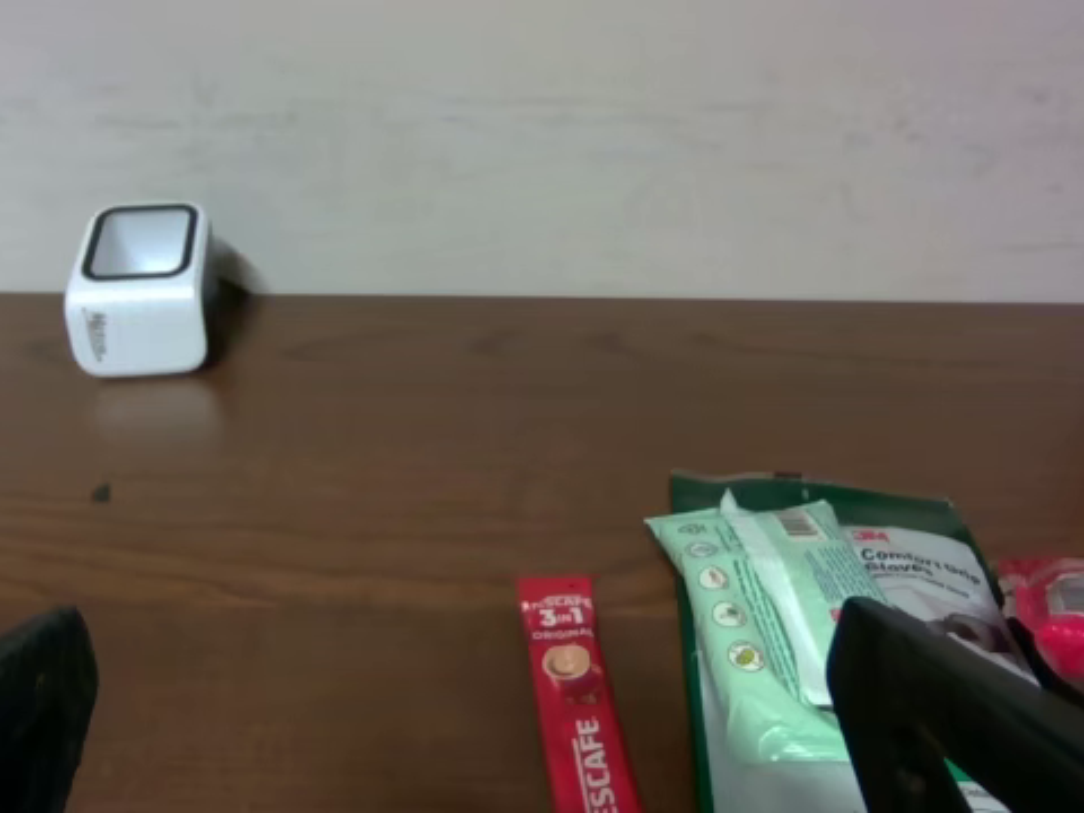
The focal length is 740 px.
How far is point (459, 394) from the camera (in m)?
0.474
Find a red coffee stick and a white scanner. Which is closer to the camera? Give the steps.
Red coffee stick: at (570, 692), depth ~ 27.5 cm
White scanner: at (141, 287), depth ~ 46.8 cm
Compare the depths: 27.5 < 46.8
Closer: red coffee stick
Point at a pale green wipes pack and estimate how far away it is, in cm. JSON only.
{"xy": [762, 610], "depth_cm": 28.1}
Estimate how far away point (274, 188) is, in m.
0.570
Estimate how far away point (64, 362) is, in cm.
51.4
